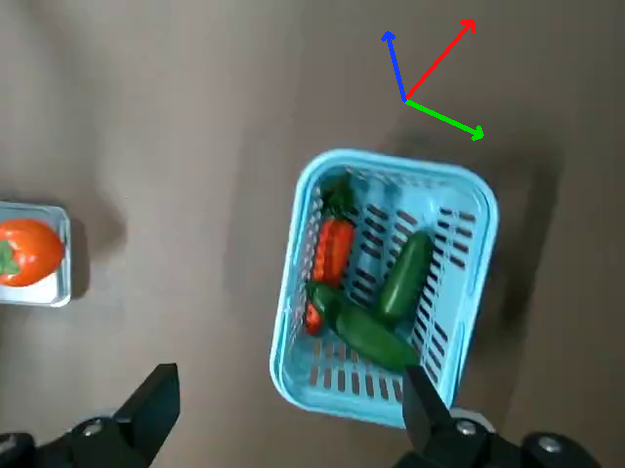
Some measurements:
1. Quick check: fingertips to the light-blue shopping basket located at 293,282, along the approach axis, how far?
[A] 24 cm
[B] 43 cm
[A]
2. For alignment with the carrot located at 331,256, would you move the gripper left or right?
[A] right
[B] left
[A]
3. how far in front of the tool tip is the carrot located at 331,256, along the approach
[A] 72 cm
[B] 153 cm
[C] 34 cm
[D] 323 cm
[C]
